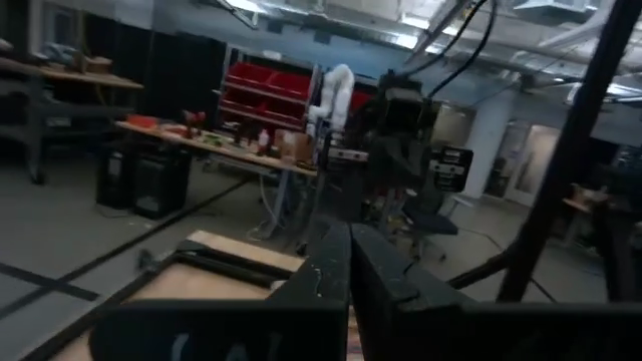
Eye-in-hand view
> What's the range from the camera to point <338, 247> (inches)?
3.3
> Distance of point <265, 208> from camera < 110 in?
nope
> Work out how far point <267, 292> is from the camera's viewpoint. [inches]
28.6
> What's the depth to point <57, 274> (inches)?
74.8
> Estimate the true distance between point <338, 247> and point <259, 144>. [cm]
321.2
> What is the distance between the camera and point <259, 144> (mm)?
3208
